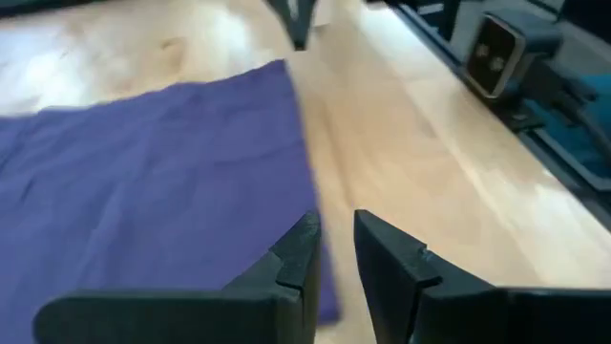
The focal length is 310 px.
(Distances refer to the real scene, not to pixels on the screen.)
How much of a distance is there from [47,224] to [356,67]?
262 millimetres

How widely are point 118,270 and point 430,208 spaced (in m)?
0.17

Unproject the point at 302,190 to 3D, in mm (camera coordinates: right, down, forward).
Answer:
(-4, 9, 192)

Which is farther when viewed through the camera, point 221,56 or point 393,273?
point 221,56

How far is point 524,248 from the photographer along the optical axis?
0.15 metres

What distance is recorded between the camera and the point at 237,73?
299 mm

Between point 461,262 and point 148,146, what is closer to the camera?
point 461,262

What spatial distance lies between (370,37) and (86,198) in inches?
11.28

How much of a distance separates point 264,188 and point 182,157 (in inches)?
2.84

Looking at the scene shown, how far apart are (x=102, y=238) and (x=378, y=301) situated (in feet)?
0.57

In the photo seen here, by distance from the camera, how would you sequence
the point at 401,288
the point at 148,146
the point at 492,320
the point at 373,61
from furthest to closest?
the point at 373,61 → the point at 148,146 → the point at 401,288 → the point at 492,320

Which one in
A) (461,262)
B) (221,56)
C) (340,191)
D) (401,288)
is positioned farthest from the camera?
(221,56)

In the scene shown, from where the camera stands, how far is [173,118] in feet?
0.85

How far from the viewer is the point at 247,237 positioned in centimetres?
17.3

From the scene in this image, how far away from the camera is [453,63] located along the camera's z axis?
265 millimetres

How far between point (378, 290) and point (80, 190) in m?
0.22

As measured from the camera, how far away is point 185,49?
1.143ft

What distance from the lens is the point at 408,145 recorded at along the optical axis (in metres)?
0.21

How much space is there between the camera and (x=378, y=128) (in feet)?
0.73

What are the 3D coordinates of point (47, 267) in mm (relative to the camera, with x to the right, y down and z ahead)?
(-149, 52, 174)

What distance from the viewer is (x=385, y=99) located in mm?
243

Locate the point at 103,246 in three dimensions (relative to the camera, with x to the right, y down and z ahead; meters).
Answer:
(-0.120, 0.041, 0.180)

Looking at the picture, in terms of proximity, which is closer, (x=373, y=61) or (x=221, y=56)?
(x=373, y=61)
